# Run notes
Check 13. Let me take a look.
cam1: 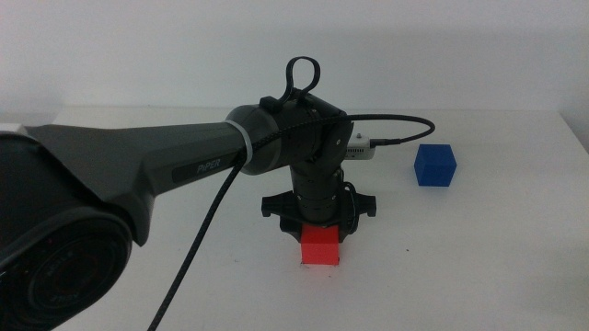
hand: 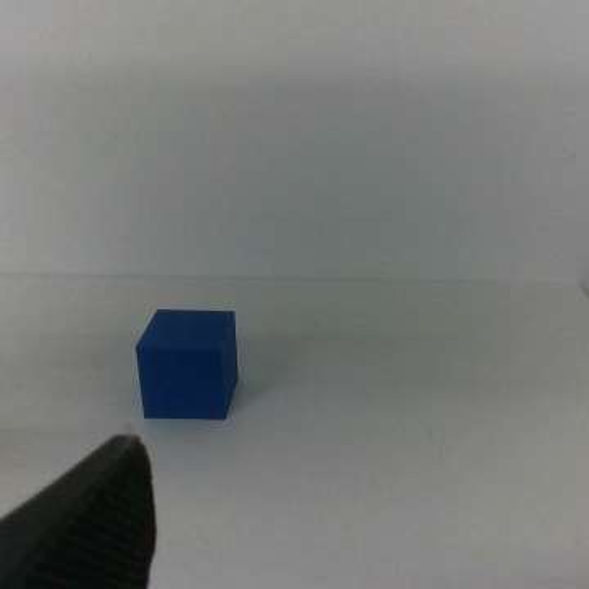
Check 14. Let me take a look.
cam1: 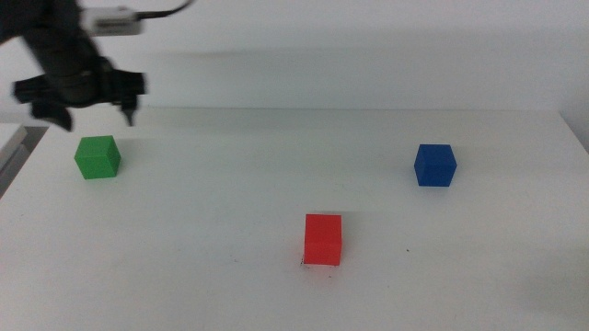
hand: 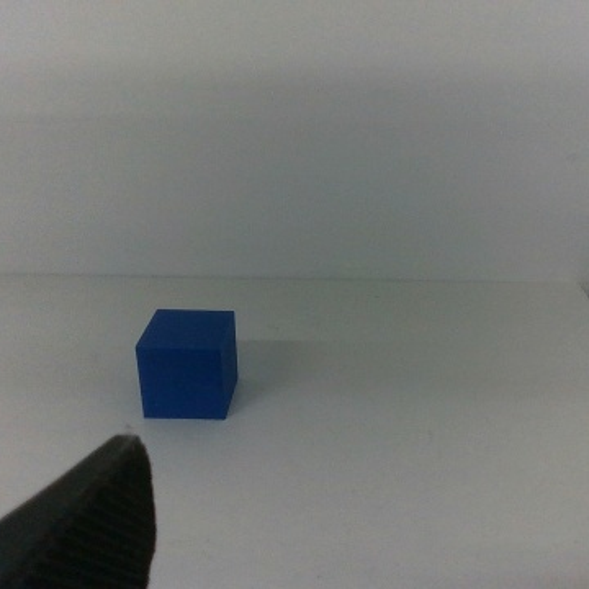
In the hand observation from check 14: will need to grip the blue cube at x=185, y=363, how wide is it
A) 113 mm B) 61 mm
B
